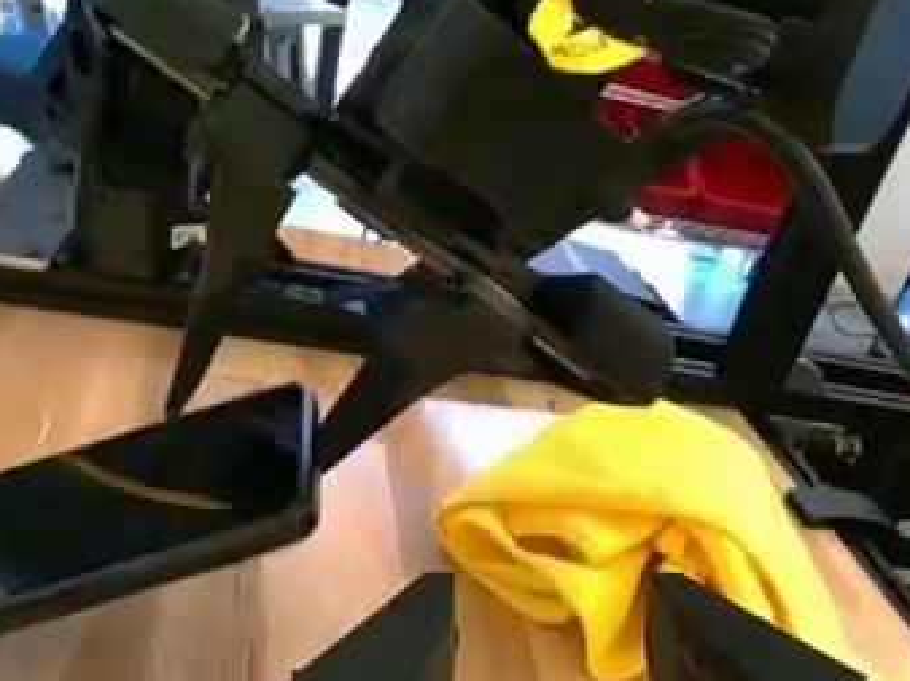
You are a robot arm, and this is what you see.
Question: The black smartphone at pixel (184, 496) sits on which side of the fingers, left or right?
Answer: left

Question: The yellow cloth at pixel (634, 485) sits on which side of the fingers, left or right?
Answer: right

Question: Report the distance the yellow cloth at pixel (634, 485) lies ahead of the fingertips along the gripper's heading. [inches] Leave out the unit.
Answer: 7.3

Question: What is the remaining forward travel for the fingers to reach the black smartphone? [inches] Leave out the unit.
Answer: 5.0

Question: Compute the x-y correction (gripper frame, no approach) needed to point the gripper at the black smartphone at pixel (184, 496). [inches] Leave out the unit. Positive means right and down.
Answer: [-3.6, 1.4]

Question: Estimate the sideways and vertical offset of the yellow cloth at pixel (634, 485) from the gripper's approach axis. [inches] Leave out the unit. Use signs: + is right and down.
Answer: [1.7, 2.2]

